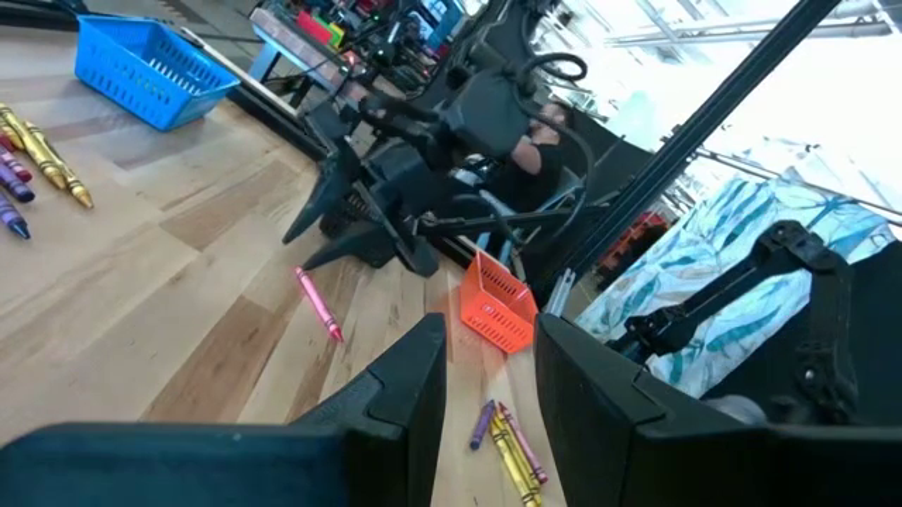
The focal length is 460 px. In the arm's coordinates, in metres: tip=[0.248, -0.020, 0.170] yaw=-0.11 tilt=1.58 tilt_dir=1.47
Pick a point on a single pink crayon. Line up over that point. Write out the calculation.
Single pink crayon: pixel (317, 304)
Going straight down, the gripper lands: below the image
Error right in the image ≈ -0.031 m
Error up in the image ≈ 0.284 m
Image right, in the arm's axes = (cos(yaw), sin(yaw)) = (cos(-0.11), sin(-0.11)) = (0.994, -0.110)
Image up, in the arm's axes = (-sin(yaw), cos(yaw)) = (0.110, 0.994)
Move = error right · image right + error up · image up = -0.031 · (0.994, -0.110) + 0.284 · (0.110, 0.994) = (0.000, 0.286) m
New position = tip + move = (0.248, -0.020) + (0.000, 0.286) = (0.248, 0.266) m
Distance to move = √(0.000² + 0.286²) = 0.286 m
Lined up already (within 0.02 m)? 0.286 ≥ 0.02, so no
